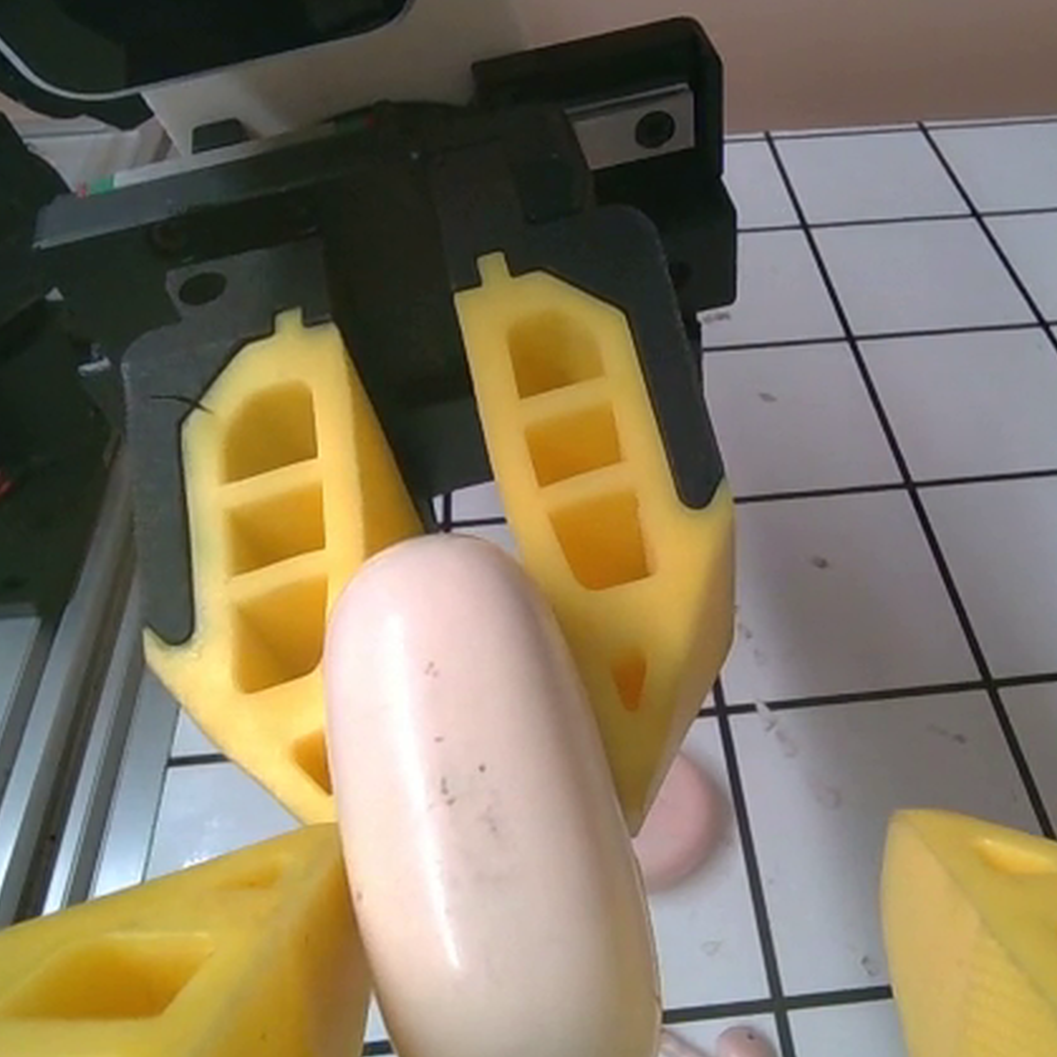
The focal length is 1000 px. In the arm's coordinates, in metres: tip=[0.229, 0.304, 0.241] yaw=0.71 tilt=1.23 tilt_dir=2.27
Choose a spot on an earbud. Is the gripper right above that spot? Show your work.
Earbud: at (742, 1053)
Where the gripper would land: (626, 870)
Offset right in the image ≈ 0.041 m
Offset up in the image ≈ 0.043 m (measured in the arm's xy plane; from this camera angle, the point appears below the landing spot)
Image right, in the arm's axes = (cos(yaw), sin(yaw)) = (cos(0.71), sin(0.71)) = (0.758, 0.652)
Image up, in the arm's axes = (-sin(yaw), cos(yaw)) = (-0.652, 0.758)
Move = offset right * image right + offset up * image up = 0.041 * (0.758, 0.652) + 0.043 * (-0.652, 0.758) = (0.003, 0.059) m
New position = tip + move = (0.229, 0.304) + (0.003, 0.059) = (0.232, 0.363) m
Length of the move = sqrt(0.003^2 + 0.059^2) = 0.059 m
Lined up (within 0.02 m)? 0.059 >= 0.02, so no
